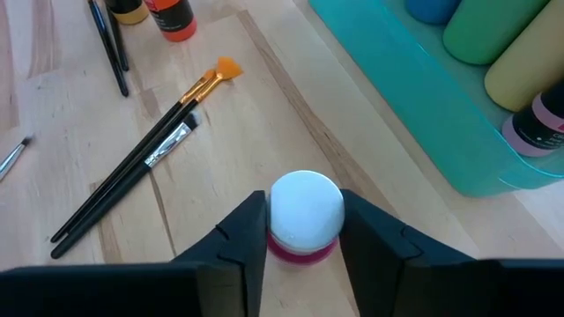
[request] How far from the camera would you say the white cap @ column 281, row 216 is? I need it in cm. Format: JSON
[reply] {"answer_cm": 9.1}
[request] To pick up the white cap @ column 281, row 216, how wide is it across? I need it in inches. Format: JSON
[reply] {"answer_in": 1.0}
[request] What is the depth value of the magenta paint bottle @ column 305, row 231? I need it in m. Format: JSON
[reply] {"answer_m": 0.090}
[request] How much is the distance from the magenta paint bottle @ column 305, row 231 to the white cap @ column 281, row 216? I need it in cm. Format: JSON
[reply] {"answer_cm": 0.9}
